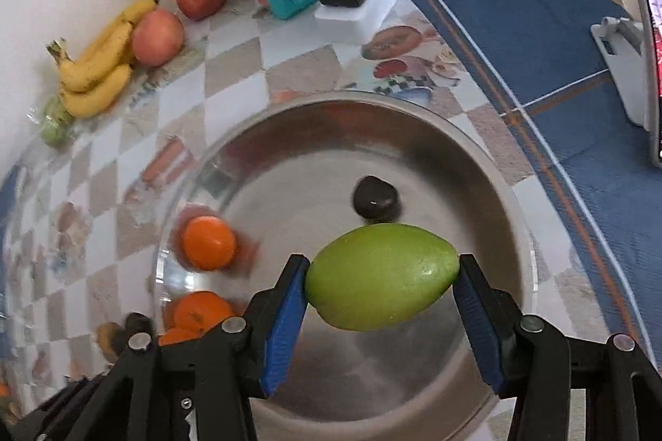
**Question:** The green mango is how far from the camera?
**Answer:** ~10.2 cm

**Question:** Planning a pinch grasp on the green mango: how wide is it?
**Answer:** ~3.6 cm

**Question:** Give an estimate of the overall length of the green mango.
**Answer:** ~5.2 cm

